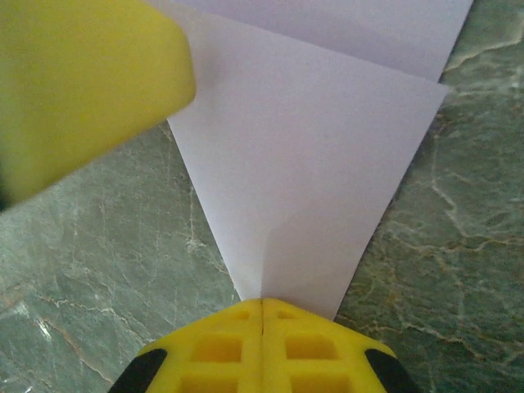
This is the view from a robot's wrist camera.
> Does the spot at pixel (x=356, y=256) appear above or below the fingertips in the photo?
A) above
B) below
A
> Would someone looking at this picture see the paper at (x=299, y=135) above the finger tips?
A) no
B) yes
B
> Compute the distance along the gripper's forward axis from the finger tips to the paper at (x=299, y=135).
11 millimetres
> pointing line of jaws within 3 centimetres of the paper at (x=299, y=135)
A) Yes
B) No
B
